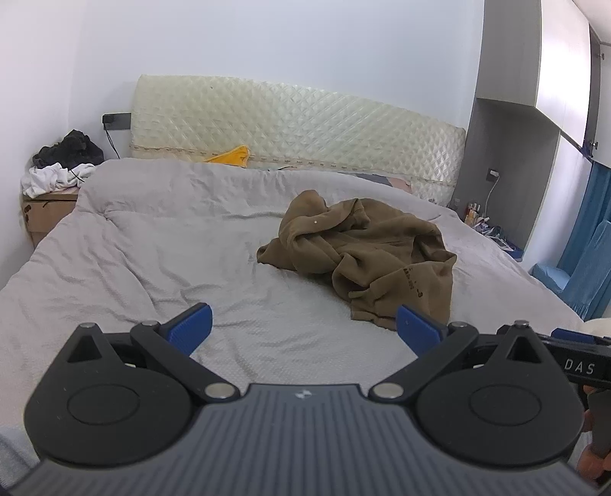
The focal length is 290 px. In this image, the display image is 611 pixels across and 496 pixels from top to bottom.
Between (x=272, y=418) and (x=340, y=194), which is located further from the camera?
(x=340, y=194)

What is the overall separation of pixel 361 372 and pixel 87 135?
1.608 metres

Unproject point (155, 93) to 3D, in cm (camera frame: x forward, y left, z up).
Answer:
(106.7, 70.4, 69.1)

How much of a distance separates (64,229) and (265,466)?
938 millimetres

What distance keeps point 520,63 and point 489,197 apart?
1020 millimetres

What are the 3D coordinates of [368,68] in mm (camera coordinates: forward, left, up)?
(1327, -331, 941)

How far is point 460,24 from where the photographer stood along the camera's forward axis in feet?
4.258

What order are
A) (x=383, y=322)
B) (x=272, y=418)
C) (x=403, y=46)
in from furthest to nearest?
(x=403, y=46) > (x=383, y=322) > (x=272, y=418)

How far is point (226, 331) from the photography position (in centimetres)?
52.6

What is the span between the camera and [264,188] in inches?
40.36

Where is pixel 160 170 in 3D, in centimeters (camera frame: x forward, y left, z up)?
(97.0, 55.6, 27.5)

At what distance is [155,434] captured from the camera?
0.140ft

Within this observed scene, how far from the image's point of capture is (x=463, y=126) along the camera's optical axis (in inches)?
63.07

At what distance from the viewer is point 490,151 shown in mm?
1644

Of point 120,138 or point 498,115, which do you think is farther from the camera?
point 498,115

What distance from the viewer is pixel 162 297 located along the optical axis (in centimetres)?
55.8

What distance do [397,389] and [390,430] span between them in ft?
0.051

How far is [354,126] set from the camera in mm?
1361

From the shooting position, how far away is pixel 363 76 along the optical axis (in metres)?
1.338

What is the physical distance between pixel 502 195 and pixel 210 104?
1.928 metres

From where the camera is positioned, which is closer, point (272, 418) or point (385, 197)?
point (272, 418)

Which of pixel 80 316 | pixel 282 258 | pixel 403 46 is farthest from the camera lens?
pixel 403 46

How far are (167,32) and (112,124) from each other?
0.540m
